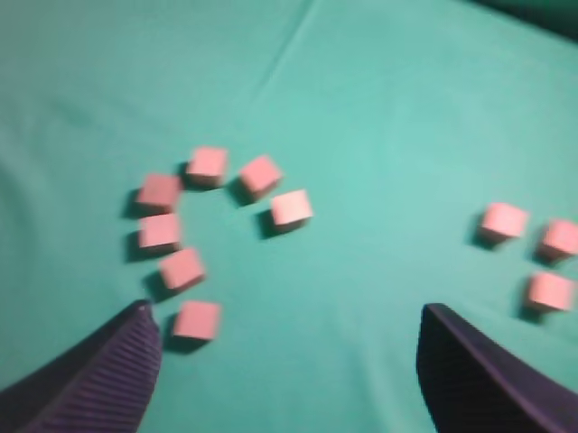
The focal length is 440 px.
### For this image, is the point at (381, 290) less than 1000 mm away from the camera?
Yes.

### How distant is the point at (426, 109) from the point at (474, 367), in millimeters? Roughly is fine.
~456 mm.

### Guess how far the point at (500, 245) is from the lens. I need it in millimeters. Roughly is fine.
~457 mm.

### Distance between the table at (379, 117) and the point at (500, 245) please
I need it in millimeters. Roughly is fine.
~187 mm.

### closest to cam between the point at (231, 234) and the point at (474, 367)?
The point at (474, 367).

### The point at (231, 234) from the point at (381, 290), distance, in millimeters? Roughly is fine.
~160 mm.

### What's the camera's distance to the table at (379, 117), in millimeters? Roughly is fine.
~504 mm.

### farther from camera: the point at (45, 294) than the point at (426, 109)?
No.

